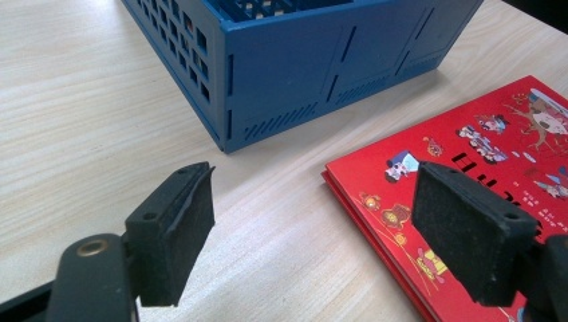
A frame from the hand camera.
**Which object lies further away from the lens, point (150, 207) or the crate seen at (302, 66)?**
crate seen at (302, 66)

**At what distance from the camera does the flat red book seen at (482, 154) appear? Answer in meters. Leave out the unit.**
0.205

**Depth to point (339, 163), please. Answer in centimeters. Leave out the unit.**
18.2

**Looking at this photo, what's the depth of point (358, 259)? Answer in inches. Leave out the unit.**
6.6

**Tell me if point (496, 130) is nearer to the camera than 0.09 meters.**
no

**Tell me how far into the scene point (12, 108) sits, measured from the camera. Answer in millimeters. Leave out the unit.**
189

